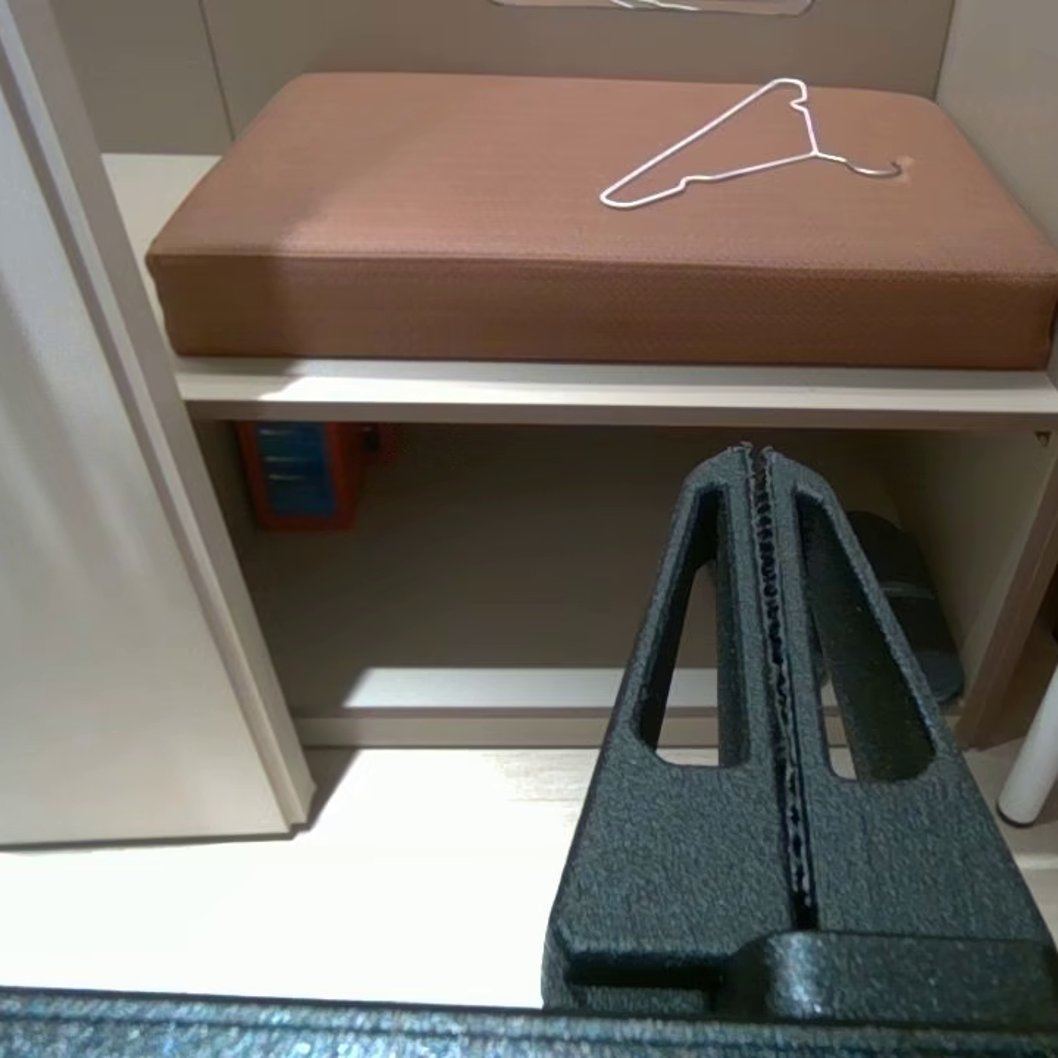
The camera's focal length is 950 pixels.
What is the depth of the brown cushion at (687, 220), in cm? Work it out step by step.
True span ≈ 66.2 cm
Edges: (177, 213), (1032, 226)
Span in pixels = √((1032 - 177)² + (226 - 213)²) = 855 px
Distance = focal length × true span / span in pixels = 950 × 66.2 / 855 = 73.6 cm
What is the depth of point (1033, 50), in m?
0.775
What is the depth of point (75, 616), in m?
0.689
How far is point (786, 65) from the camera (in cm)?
100.9
